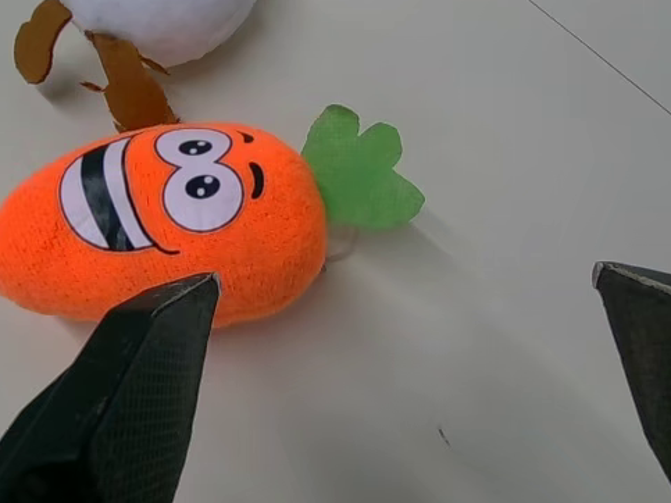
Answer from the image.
What's the distance from my viewpoint to point (x=321, y=418)? (Unit: cm) Return JSON.
Answer: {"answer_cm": 16.7}
How far off is point (x=382, y=386) from whoever took this picture? (Unit: cm) Return JSON.
Answer: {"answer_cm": 17.5}
Between point (x=467, y=423) and point (x=329, y=392), what's the distance? (Unit: cm) Return JSON.
Answer: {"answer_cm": 4.4}
